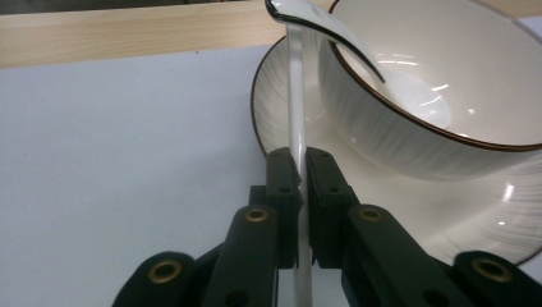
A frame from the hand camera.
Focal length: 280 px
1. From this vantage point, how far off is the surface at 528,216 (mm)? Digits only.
142
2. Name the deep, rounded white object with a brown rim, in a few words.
A bowl
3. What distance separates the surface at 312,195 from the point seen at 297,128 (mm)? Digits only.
25
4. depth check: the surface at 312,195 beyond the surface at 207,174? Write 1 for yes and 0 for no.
0
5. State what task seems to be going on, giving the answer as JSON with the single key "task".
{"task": "handling tableware with a gripper"}
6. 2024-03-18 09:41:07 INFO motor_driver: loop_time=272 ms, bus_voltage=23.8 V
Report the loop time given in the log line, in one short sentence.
The loop time is 272 ms.
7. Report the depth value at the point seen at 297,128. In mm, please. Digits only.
94
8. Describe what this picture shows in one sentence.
A dark robotic gripper holds a thin white stick-like object in front of pale dishes with dark rims on a light surface with a wooden edge.
